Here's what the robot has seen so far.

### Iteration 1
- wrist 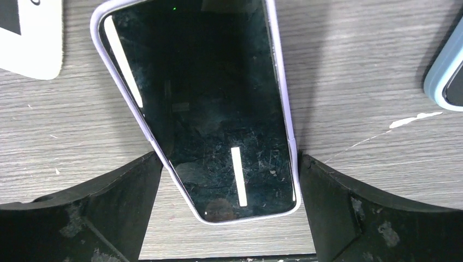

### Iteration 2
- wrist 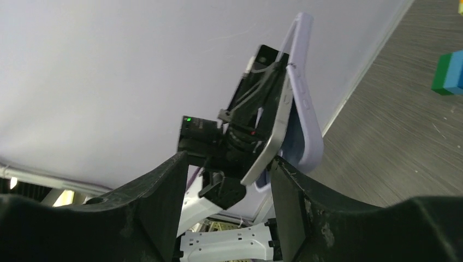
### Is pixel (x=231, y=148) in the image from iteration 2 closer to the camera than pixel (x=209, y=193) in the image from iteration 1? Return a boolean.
False

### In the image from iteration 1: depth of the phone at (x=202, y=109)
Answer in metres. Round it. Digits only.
0.12

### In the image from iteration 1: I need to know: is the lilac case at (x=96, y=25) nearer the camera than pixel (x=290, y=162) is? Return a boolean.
True

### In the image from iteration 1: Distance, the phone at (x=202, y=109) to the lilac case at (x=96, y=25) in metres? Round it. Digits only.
0.06

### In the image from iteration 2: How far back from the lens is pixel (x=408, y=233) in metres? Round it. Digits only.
0.04

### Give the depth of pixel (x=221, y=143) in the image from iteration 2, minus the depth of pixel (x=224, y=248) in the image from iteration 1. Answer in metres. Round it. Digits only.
0.12

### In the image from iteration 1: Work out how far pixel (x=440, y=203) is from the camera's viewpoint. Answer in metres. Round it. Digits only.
0.18

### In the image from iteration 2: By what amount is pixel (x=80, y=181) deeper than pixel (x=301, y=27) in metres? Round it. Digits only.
0.57

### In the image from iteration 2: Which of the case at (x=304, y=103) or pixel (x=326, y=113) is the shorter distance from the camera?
case at (x=304, y=103)

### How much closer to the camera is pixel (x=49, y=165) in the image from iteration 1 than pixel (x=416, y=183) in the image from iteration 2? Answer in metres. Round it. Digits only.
0.25

